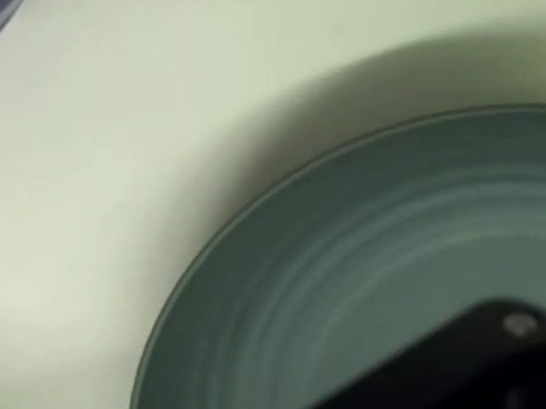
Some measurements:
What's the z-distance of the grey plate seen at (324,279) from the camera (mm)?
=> 320 mm
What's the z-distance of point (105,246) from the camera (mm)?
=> 335 mm
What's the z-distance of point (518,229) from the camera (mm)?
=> 309 mm
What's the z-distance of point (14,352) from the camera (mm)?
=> 356 mm
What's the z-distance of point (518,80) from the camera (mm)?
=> 292 mm
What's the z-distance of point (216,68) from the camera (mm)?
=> 306 mm
